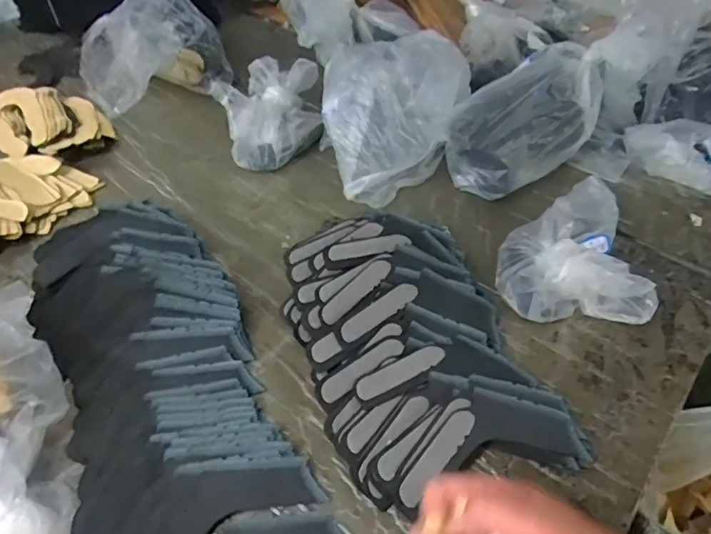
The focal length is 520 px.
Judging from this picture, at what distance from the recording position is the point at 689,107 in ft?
2.213

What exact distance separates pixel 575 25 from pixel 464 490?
28.11 inches

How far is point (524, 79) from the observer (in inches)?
23.95

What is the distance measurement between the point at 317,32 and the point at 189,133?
220 mm

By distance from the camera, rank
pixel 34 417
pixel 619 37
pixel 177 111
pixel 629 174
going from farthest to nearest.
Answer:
pixel 177 111 → pixel 629 174 → pixel 619 37 → pixel 34 417

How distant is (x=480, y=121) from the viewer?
0.560m

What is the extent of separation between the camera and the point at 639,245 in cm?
57.1

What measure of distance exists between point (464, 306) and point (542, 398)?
106mm

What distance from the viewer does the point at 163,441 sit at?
404mm

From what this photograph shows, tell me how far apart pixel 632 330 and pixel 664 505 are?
0.314m

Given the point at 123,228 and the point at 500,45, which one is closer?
the point at 123,228

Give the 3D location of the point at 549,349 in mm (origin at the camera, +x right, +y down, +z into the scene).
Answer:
(179, 76, 477)

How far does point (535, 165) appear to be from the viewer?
61.8cm

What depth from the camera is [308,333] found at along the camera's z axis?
18.47 inches

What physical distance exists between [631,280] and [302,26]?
49.2 centimetres

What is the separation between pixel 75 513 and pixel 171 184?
1.291 ft

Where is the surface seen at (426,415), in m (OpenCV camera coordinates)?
(0.057, 0.119, 0.416)

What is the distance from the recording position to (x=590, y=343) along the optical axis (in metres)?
0.479

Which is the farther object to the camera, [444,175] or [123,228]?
[444,175]

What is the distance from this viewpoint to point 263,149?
65.8 cm

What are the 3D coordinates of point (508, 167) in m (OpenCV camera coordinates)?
(0.176, -0.114, 0.595)

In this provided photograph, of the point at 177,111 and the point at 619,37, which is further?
the point at 177,111

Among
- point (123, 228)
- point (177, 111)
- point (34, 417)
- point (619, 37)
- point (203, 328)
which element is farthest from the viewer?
point (177, 111)
